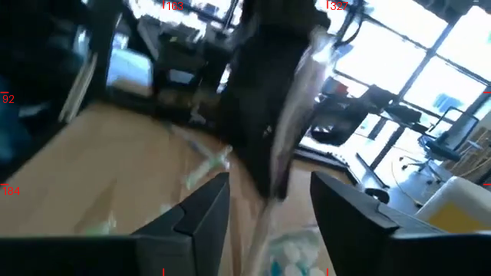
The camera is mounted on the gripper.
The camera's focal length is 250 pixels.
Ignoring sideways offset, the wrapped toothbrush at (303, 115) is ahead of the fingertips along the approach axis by eight centimetres.
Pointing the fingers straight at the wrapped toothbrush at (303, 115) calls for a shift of three centimetres to the right and one centimetre up.
